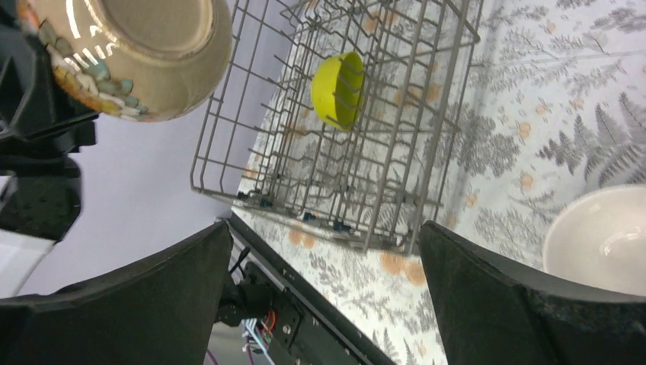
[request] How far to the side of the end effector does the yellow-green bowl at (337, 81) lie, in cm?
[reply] right: 1.6 centimetres
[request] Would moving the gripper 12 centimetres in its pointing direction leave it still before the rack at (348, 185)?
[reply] yes
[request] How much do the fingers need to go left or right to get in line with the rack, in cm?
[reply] right: 3.5 centimetres
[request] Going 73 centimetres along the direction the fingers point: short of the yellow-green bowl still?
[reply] no
